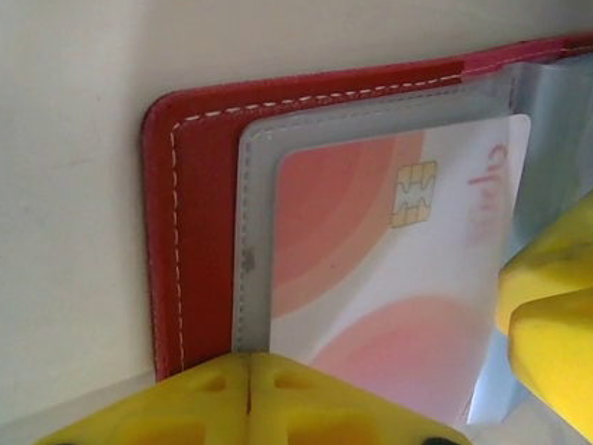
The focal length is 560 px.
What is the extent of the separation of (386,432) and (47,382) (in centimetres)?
4.5

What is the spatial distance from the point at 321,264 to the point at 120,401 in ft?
0.130

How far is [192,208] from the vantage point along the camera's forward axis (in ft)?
0.249

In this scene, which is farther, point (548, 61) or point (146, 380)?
point (548, 61)

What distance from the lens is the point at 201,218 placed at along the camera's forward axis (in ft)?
0.254

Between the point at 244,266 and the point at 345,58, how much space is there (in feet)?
0.119

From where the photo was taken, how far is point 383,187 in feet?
0.325

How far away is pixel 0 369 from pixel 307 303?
5.0cm

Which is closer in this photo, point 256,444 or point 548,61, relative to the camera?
point 256,444

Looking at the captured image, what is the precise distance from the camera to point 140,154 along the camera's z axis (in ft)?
0.229

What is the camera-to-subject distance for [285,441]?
6.8cm

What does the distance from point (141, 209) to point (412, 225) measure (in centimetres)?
5.5

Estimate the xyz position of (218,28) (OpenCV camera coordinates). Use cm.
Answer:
(-1.0, -2.5, 7.0)

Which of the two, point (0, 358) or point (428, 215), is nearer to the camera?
point (0, 358)

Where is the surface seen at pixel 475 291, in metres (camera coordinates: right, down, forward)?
(0.040, 0.016, 0.133)

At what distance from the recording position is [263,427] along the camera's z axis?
70 millimetres

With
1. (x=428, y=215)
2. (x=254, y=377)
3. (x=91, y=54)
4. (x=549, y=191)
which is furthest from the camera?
(x=549, y=191)

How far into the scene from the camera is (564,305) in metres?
0.102

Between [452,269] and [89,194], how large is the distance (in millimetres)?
82

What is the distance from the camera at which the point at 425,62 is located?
9.7 cm

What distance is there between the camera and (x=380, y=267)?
108 mm

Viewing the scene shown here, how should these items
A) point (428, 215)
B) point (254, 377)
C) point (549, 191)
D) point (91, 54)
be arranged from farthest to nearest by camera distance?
point (549, 191) → point (428, 215) → point (254, 377) → point (91, 54)

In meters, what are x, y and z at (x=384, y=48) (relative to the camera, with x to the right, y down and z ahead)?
(0.015, -0.029, 0.092)
